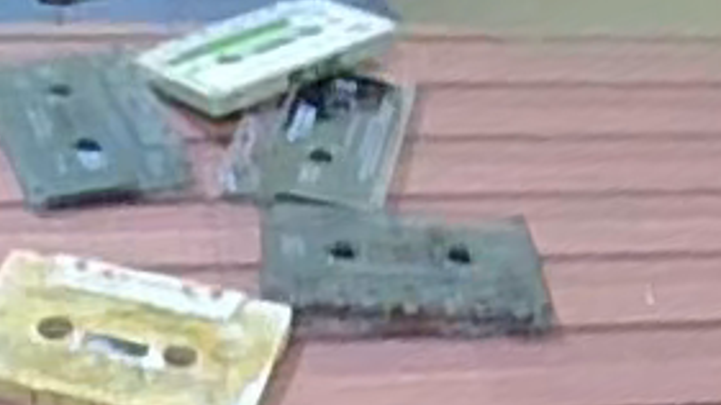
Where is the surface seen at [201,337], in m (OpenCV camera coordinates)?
(-0.052, 0.044, 0.507)

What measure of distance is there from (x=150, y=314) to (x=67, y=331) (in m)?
0.028

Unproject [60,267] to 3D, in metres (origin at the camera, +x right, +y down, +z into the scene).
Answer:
(-0.102, 0.022, 0.527)

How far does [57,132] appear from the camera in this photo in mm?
608

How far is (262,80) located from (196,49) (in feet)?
0.148

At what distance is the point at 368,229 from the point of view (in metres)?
0.574

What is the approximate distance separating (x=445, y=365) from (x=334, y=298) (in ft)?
0.145

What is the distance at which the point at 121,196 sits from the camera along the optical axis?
1.914 ft

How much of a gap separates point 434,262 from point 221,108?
4.76 inches

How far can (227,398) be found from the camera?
1.594 feet

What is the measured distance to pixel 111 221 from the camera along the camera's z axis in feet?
1.865

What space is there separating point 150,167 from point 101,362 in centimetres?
12.2

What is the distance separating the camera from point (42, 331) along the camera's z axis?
1.648ft

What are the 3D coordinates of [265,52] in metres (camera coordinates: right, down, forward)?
(-0.040, -0.063, 0.654)

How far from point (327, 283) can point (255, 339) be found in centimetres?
3.9

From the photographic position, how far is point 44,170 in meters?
0.588

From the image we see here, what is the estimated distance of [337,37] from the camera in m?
0.657

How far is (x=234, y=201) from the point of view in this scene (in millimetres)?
584
